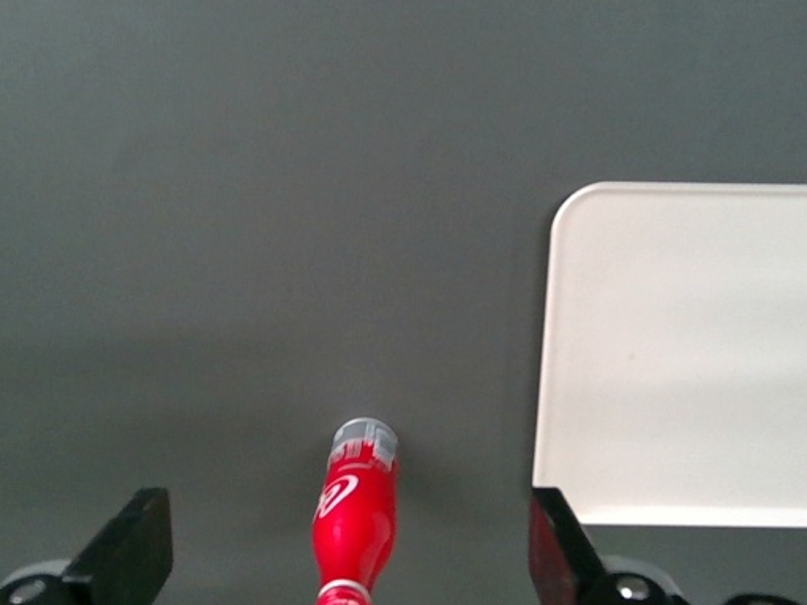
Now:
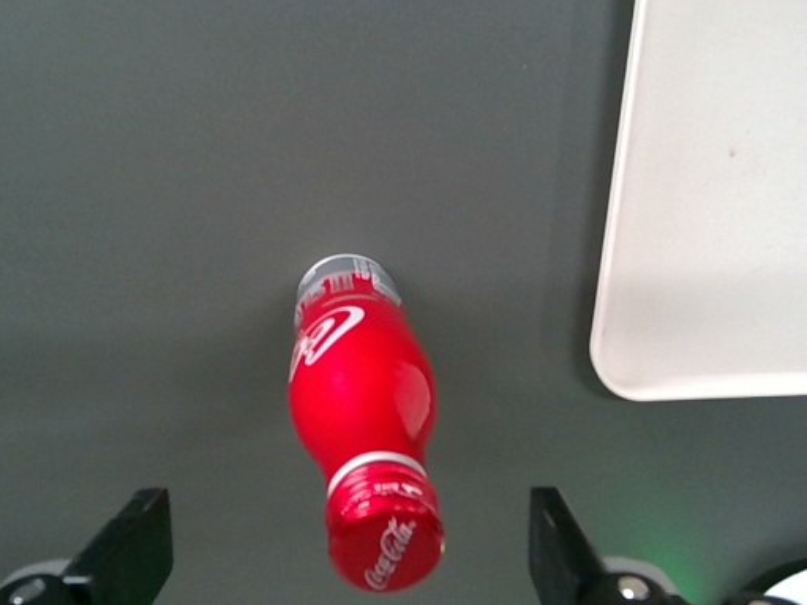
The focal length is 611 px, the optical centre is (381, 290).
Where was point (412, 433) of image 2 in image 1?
[369, 564]
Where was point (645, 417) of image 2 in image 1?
hidden
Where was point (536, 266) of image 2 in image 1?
[492, 428]
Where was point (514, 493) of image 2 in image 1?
[487, 578]
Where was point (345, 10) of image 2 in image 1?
[359, 279]
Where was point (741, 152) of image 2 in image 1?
[637, 355]
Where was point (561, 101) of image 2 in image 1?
[503, 326]
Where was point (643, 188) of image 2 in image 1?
[565, 380]
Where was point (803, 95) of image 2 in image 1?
[681, 318]
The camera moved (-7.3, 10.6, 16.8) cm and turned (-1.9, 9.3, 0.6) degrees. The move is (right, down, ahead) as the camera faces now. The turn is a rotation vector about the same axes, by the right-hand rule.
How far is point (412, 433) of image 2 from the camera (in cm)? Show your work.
Same point in image 1: (369, 564)
Lens distortion: small
With the camera's turn undone = (369, 564) rotated by (1.9, -9.3, -0.6) degrees = (272, 545)
Disparity in x = 272 - 412 = -140 px
Pixels from centre = 272 - 381 = -109 px
Depth = (focal length * move right - pixels from centre * move ahead) / disparity = (611 * (-7.3) - (-109) * 16.8) / (-140) = (-4460.3 - (-1831.2)) / (-140) = -2629.1 / (-140) = 18.8 cm
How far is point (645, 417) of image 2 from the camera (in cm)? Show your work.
Same point in image 1: hidden, so can't triangulate
Estimated depth: about 36.8 cm
